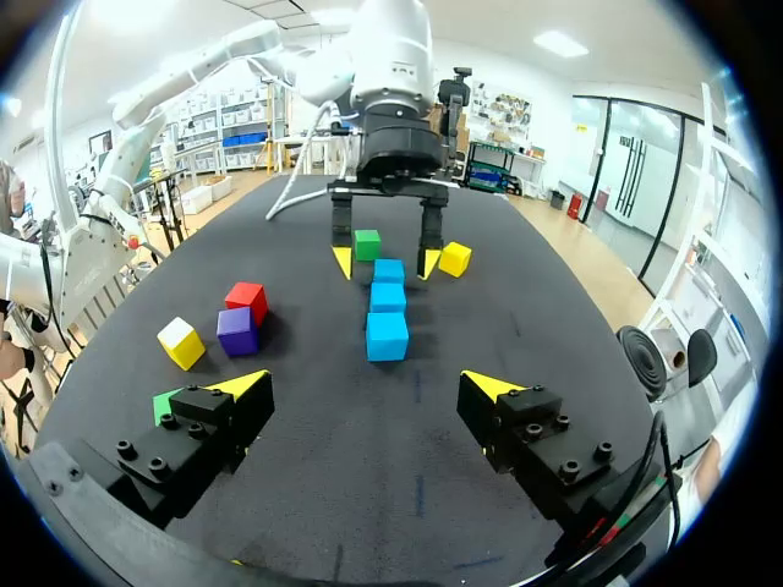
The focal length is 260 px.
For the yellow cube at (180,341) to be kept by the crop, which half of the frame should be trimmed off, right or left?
right
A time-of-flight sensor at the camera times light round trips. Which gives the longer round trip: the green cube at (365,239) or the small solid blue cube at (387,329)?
the green cube
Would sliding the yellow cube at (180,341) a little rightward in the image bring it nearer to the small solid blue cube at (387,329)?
yes
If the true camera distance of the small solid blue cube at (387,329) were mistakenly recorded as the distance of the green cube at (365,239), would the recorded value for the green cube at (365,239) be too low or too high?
too low
